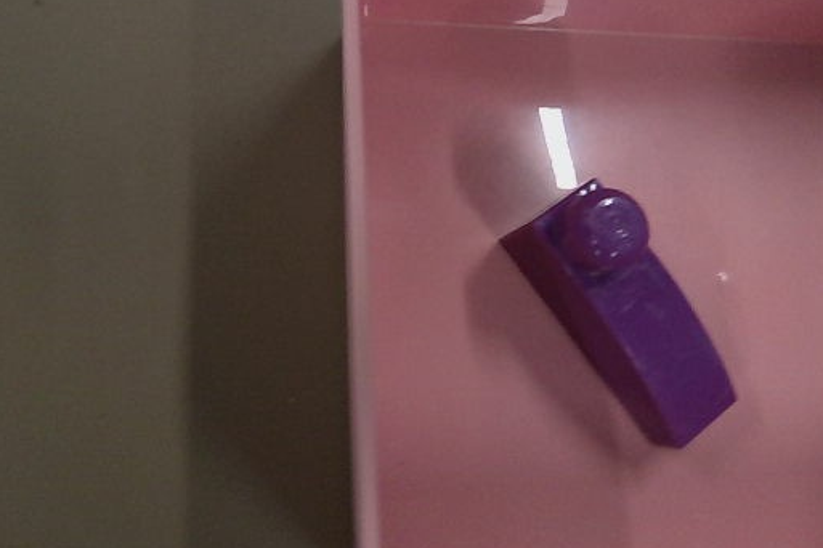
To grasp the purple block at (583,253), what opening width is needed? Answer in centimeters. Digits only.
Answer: 4
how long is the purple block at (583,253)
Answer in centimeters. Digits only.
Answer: 10
